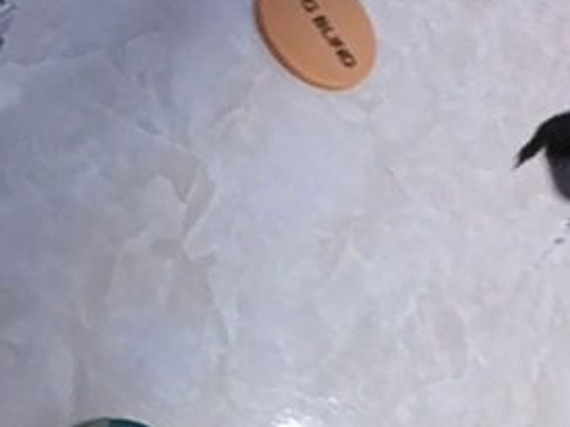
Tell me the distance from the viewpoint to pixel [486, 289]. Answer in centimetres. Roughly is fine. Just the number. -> 26
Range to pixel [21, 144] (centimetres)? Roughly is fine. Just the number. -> 18
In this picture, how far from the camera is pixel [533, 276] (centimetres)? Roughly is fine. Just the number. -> 28
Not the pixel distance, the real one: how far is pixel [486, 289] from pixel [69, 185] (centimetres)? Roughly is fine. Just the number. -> 15
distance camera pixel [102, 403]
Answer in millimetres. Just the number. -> 173
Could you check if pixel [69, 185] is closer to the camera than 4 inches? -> no
